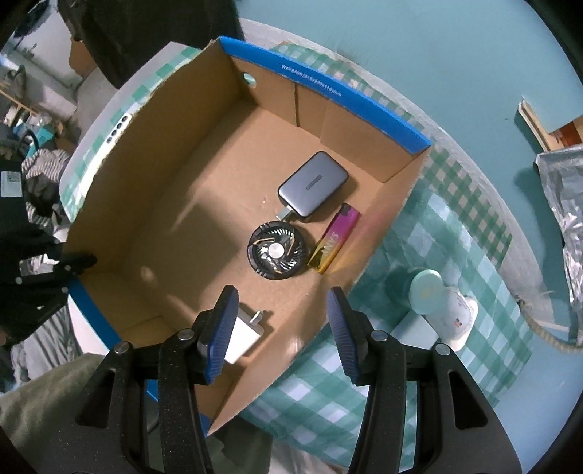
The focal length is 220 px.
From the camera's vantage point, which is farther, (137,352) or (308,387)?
(308,387)

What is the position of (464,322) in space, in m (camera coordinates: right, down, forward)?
(0.213, 0.100, 0.184)

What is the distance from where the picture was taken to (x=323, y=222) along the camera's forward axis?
245 mm

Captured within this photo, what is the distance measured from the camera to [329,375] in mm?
232

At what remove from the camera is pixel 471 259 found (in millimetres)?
228

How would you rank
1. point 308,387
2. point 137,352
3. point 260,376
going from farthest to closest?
point 308,387, point 260,376, point 137,352

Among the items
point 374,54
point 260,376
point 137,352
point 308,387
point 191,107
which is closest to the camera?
point 137,352

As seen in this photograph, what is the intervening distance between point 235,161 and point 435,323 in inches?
12.10

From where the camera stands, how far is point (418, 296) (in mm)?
174

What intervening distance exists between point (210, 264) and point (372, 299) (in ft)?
0.632

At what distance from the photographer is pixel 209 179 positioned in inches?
10.16

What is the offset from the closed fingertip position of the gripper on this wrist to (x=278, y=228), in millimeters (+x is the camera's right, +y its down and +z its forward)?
(-5, -44, 93)

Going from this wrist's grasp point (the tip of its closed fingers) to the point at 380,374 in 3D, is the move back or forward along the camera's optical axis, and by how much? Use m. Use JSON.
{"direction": "back", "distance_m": 0.076}

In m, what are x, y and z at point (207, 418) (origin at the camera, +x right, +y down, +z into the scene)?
(-0.070, 0.168, 0.149)

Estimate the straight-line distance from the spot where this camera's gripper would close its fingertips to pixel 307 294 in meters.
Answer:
0.116

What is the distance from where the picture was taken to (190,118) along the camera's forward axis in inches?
8.53

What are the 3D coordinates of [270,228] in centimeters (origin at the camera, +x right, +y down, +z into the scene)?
(-1.1, -0.7, 22.2)

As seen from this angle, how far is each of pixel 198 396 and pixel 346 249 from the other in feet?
0.698

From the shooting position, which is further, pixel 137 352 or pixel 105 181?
pixel 105 181

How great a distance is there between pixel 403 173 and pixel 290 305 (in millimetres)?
178

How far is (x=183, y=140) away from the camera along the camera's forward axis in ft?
0.766

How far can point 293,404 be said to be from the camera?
23.1cm

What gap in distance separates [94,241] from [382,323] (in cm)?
34.8

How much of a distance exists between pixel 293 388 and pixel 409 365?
0.743 feet

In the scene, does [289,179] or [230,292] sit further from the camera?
[289,179]

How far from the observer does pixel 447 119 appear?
46.9cm

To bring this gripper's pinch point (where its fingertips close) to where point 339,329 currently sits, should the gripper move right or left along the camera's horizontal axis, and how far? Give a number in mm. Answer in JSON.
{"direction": "right", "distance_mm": 23}
